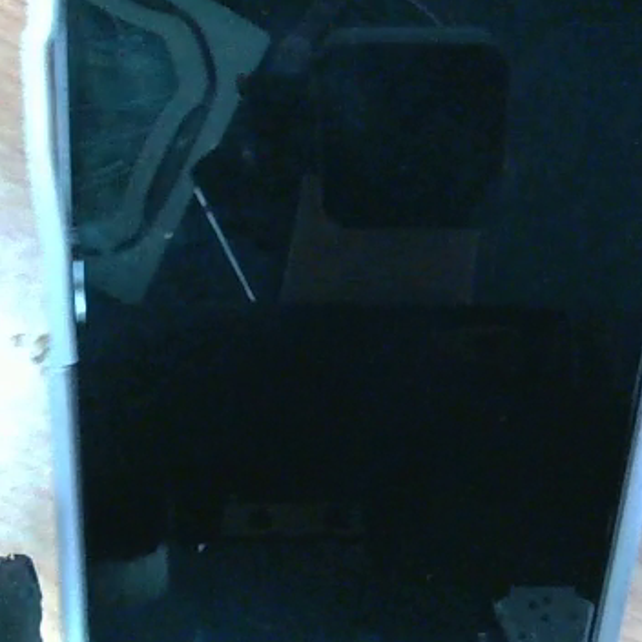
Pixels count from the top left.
offset fingertips→the phone located at [371, 166], gripper frame, all three axes
Tell me briefly. Answer: About 0.0 inches to the right, 2.1 inches up and 0.7 inches forward.
